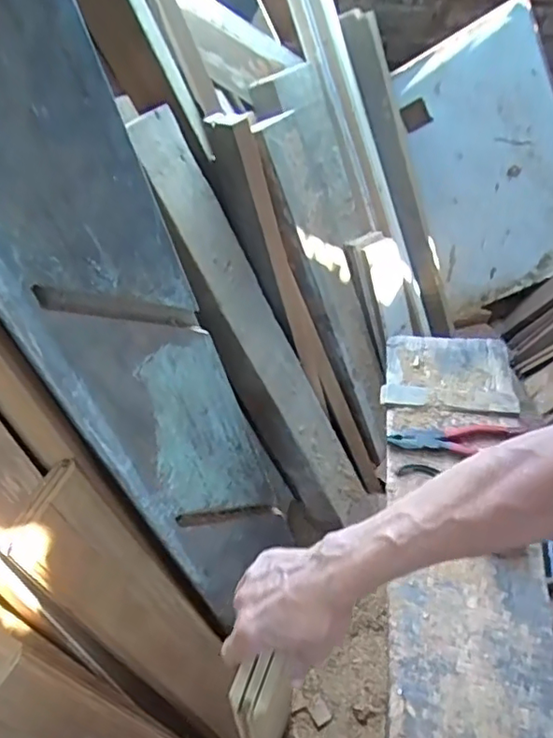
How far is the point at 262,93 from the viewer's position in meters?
1.057

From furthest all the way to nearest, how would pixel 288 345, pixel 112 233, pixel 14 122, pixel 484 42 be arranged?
pixel 484 42 → pixel 288 345 → pixel 112 233 → pixel 14 122

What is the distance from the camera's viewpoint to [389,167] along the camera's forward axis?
1212mm

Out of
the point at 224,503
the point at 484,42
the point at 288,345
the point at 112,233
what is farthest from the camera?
the point at 484,42

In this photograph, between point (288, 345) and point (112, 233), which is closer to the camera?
point (112, 233)

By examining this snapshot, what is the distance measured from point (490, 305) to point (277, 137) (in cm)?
86.0

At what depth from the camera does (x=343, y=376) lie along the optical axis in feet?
3.971

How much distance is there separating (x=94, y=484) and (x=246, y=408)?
0.401 meters

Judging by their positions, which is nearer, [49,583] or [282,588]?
[282,588]

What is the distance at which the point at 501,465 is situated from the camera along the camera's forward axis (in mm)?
436

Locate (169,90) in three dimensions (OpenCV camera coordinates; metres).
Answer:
(-0.156, -0.406, 0.854)

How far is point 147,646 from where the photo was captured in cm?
75.9

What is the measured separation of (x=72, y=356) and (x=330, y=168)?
0.718m

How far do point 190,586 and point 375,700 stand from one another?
1.425 feet

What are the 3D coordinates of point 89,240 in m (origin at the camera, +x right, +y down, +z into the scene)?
(-0.188, -0.129, 0.589)

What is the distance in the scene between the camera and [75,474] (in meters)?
0.658

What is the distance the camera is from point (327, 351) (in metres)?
1.167

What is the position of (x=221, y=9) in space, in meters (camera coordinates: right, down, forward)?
(-0.096, -0.633, 1.034)

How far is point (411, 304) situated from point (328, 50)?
0.550 metres

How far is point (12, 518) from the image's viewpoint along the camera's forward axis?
0.611m

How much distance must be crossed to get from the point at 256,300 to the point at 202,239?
159mm

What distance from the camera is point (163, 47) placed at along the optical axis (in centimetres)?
82.5
